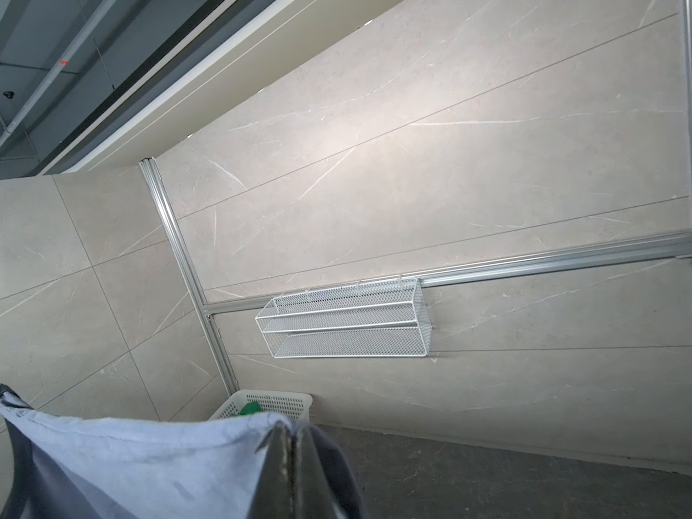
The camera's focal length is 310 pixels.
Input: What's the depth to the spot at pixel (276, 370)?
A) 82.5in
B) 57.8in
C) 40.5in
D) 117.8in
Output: C
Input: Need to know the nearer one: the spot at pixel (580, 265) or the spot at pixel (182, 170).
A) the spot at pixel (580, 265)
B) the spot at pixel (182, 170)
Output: A
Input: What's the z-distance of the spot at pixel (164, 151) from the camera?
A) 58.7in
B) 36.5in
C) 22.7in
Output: B
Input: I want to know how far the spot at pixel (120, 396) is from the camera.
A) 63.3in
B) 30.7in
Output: B
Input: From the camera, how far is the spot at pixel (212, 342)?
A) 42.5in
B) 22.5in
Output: A
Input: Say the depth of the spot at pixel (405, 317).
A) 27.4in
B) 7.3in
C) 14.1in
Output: A
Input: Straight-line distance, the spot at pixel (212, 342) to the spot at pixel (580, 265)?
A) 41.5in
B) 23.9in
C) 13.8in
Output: A
